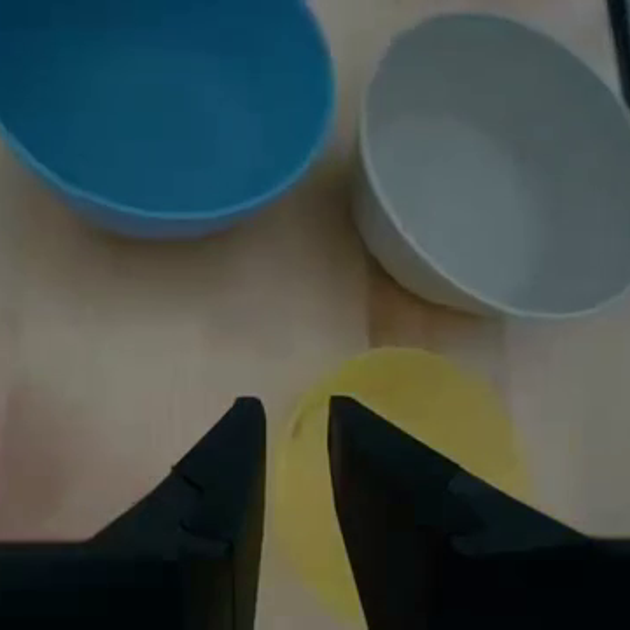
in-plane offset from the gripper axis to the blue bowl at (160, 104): 6.0 cm to the left, then 6.1 cm up
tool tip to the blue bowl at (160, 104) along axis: 22.9 cm
